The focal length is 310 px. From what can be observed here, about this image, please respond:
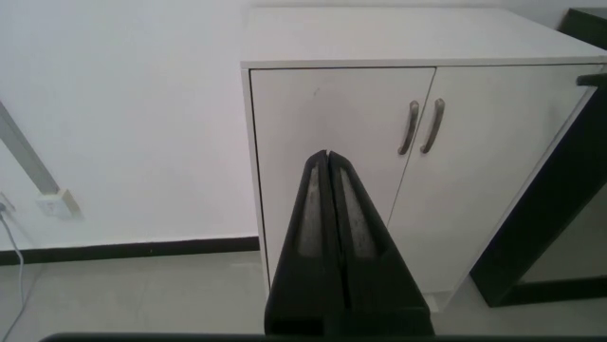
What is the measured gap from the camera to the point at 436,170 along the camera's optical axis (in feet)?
1.707

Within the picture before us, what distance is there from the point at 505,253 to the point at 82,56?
3.614 feet

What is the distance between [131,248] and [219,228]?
0.958 feet

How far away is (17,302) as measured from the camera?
3.027 feet

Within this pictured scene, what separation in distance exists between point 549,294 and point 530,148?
69.4cm

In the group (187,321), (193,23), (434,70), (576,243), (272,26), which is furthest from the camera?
(187,321)

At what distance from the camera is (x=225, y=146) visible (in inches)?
30.47

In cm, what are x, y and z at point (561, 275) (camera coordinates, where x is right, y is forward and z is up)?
(71.6, 84.8, -27.5)

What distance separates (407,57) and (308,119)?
0.481 feet

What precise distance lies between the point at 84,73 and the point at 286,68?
50.9 cm

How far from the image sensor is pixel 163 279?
3.175 feet

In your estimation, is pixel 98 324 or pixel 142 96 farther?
pixel 98 324

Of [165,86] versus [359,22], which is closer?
[359,22]

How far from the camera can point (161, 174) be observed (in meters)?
0.816

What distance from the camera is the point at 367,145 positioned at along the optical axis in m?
0.467

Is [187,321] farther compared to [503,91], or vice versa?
[187,321]

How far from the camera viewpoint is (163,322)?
2.890 feet

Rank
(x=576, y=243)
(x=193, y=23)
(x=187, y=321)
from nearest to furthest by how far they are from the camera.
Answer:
(x=193, y=23) → (x=576, y=243) → (x=187, y=321)

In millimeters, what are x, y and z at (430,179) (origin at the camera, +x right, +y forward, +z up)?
(221, 532, -6)

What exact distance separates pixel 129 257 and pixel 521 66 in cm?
111.9

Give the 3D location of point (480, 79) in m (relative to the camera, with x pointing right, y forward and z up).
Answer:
(0.243, 0.418, 0.130)

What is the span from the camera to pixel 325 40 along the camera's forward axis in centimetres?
43.3

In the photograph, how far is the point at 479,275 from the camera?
0.945 m
